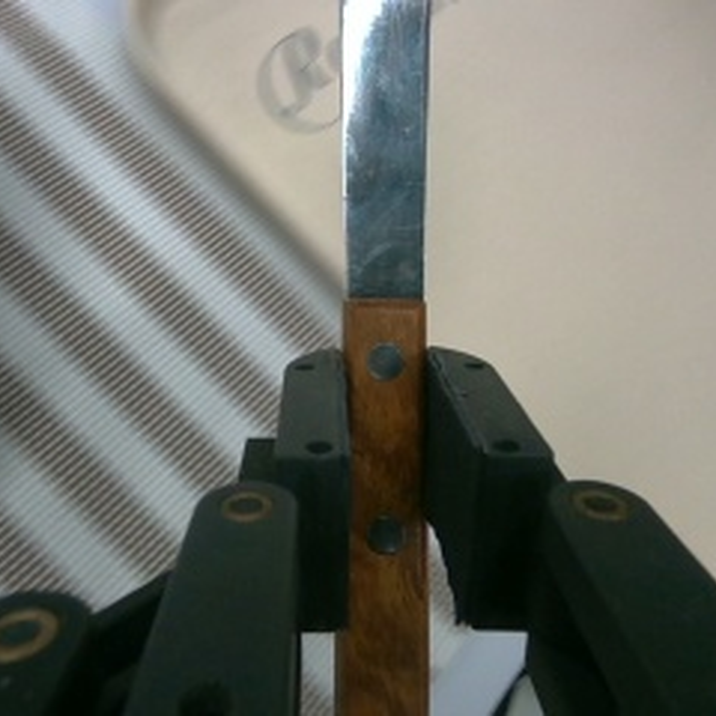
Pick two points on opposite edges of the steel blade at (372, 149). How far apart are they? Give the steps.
Actual size: about 1.2 cm
Edges: (344, 149), (425, 149)
Size in pixels = 425 - 344 = 81 px
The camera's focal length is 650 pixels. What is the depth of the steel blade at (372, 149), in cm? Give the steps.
Depth = focal length * actual size / size in pixels = 650 * 1.2 / 81 = 9.6 cm
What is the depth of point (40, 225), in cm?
16.7
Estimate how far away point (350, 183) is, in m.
0.094
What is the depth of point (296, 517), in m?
0.065
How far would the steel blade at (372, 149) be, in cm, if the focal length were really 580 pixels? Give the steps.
Depth = focal length * actual size / size in pixels = 580 * 1.2 / 81 = 8.6 cm
